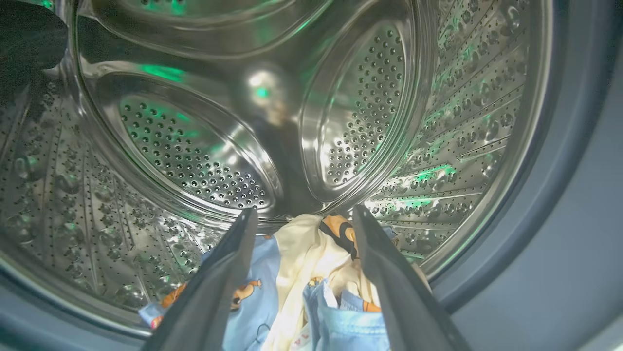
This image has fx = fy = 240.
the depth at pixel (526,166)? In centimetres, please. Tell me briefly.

Around 13.5 centimeters.

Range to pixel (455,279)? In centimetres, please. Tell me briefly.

Maybe 16.2 centimeters.

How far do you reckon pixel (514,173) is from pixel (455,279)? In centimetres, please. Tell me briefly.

8.0 centimeters

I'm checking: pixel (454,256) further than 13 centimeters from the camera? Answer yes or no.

yes

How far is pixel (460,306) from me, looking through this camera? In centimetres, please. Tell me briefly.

It's about 14.9 centimeters away.

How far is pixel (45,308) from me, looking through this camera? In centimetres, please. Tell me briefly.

It's about 14.2 centimeters away.

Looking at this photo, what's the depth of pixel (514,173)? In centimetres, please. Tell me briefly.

It's 14.1 centimeters away.

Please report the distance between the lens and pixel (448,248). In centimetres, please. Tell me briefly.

It's 18.2 centimeters away.

